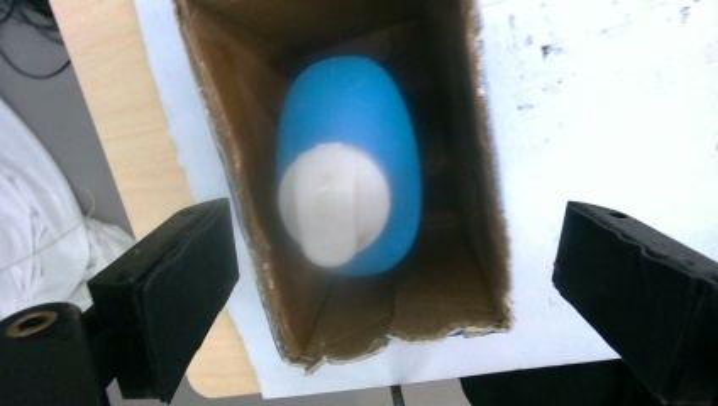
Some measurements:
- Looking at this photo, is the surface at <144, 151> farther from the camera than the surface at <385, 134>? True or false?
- True.
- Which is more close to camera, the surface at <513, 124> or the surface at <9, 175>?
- The surface at <513, 124>.
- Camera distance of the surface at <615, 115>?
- 26.4 cm.
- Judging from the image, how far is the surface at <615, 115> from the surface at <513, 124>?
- 7.1 cm.
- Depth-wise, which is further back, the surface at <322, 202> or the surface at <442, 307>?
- The surface at <442, 307>.
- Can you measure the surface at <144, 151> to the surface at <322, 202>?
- 29.8 cm.
